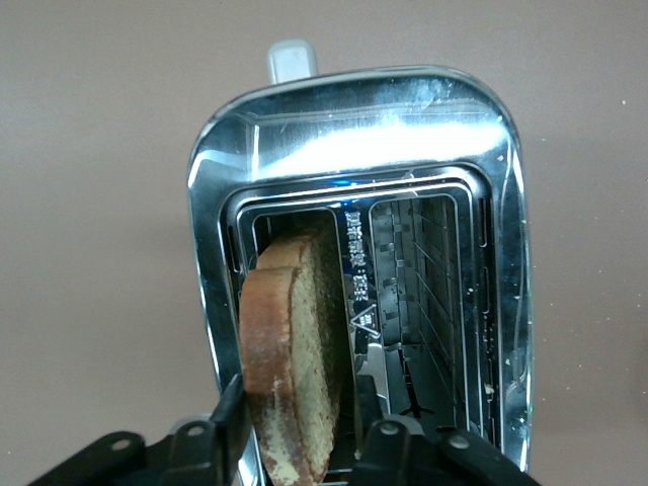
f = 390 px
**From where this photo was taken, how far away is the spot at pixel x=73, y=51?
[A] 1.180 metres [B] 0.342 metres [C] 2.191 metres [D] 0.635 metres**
[B] 0.342 metres

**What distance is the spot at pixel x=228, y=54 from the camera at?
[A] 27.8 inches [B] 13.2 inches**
[B] 13.2 inches

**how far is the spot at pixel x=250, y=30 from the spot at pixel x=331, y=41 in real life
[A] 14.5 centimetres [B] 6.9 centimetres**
[B] 6.9 centimetres

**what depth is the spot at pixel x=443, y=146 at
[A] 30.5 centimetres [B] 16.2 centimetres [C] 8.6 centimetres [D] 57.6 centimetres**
[B] 16.2 centimetres

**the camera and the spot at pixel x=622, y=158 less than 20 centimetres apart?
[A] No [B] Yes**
[A] No

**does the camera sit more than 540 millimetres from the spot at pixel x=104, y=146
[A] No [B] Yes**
[A] No

